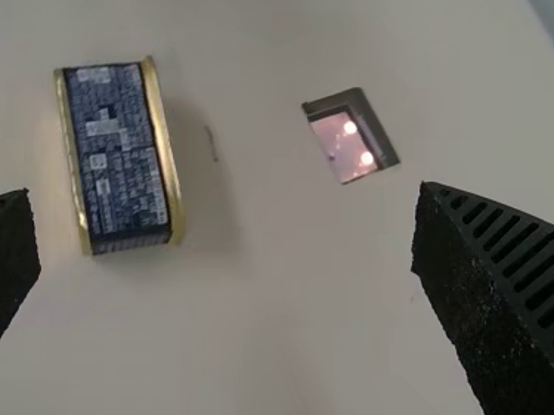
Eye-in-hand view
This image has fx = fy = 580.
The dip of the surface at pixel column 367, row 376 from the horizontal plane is 0°.
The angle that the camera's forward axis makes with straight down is 27°.
